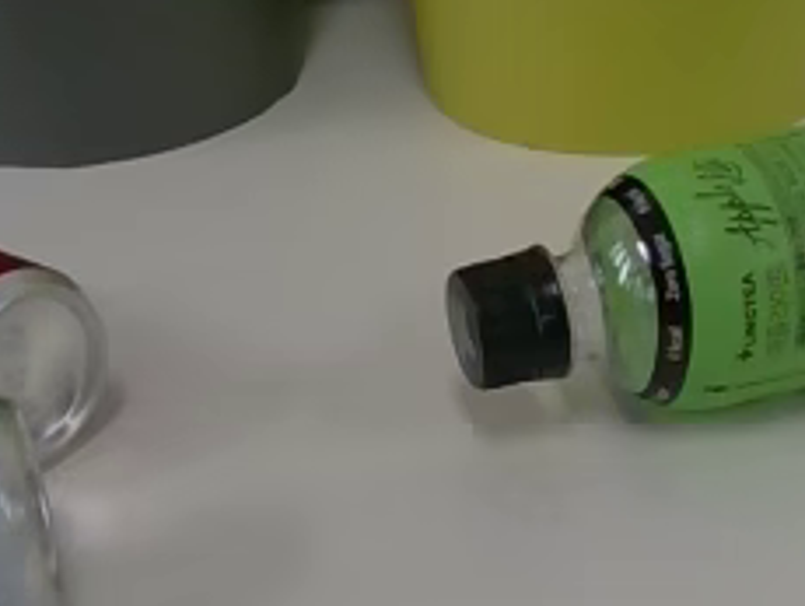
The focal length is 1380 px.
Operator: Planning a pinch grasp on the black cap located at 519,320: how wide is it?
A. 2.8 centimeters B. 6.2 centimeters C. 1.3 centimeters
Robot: A.
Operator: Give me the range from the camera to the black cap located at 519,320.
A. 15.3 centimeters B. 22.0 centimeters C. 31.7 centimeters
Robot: C.
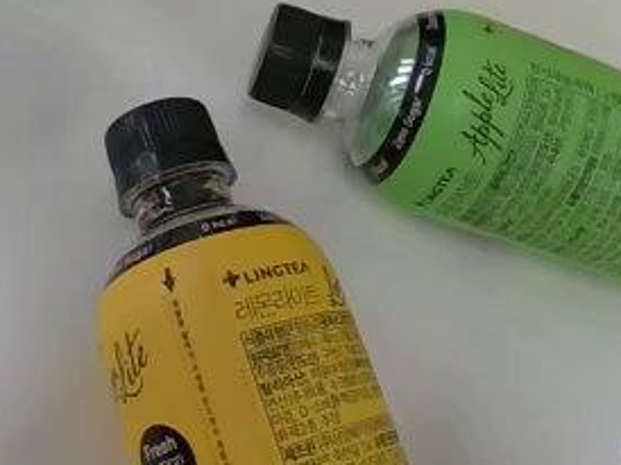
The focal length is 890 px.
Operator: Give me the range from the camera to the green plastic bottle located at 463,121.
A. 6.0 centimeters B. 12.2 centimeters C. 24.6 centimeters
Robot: C.
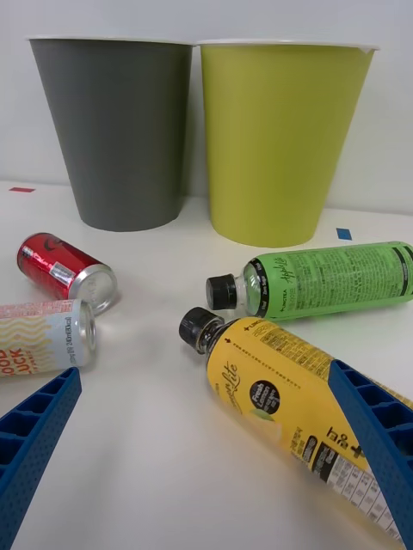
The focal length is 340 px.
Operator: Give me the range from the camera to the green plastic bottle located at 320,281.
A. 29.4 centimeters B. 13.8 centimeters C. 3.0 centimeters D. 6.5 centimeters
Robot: A.
